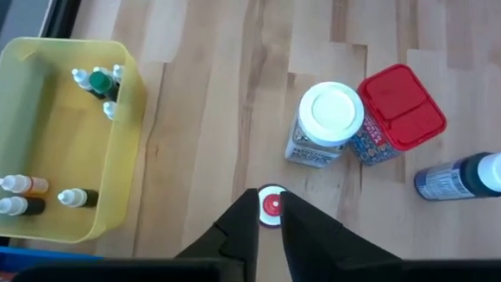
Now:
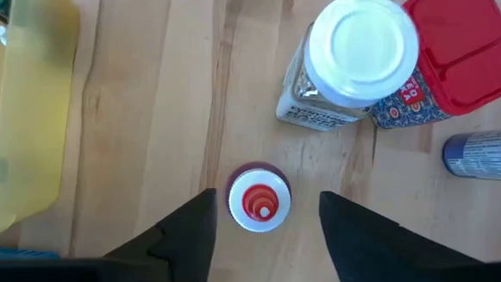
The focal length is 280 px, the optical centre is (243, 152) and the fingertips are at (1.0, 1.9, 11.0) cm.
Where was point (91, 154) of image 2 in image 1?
[151, 186]
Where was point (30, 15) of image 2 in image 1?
[126, 96]
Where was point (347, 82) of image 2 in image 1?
[324, 131]
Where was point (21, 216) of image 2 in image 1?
[108, 227]
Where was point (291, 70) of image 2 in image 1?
[293, 125]
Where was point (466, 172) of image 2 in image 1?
[430, 195]
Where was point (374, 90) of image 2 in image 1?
[340, 135]
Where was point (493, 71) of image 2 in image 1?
[422, 121]
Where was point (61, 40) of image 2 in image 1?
[137, 108]
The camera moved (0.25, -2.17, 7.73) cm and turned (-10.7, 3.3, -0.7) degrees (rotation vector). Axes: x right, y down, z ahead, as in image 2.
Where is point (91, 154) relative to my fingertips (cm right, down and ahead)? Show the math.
Same point in image 1: (151, 186)
Lens distortion: small
Corrected for the turn = (151, 186) rotated by (10.7, -3.3, 0.7) degrees = (133, 132)
Disparity in x = 133 - 91 = 42 px
Pixels from centre = 133 - 243 = -110 px
Depth = (focal length * move right - pixels from centre * move ahead) / disparity = (280 * 0.25 - (-110) * 7.73) / 42 = (70 - (-850.3)) / 42 = 920.3 / 42 = 21.9 cm
Right of the camera = (x - centre x) * depth / focal length = (91 - 243) * 21.9 / 280 = -11.9 cm
Down from the camera = (y - centre y) * depth / focal length = (154 - 152) * 21.9 / 280 = 0.2 cm
From the fingertips = (right, down, depth) - fingertips = (-11.9, 0.2, 21.9) - (1.0, 1.9, 11.0) = (-12.9, -1.7, 10.9) cm
Would closing now pinch that exact spot? no
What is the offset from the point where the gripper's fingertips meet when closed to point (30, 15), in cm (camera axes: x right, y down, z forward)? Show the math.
Same point in image 1: (126, 96)
Lens distortion: small
Corrected for the turn = (126, 96) rotated by (10.7, -3.3, 0.7) degrees = (100, 35)
Disparity in x = 100 - 30 = 70 px
Pixels from centre = 100 - 243 = -143 px
Depth = (focal length * move right - pixels from centre * move ahead) / disparity = (280 * 0.25 - (-143) * 7.73) / 70 = (70 - (-1105.39)) / 70 = 1175.39 / 70 = 16.8 cm
Right of the camera: about -13.0 cm
Down from the camera: about -8.4 cm
From the fingertips = (right, down, depth) - fingertips = (-13.0, -8.4, 16.8) - (1.0, 1.9, 11.0) = (-14.0, -10.3, 5.8) cm
Would closing now pinch that exact spot? no
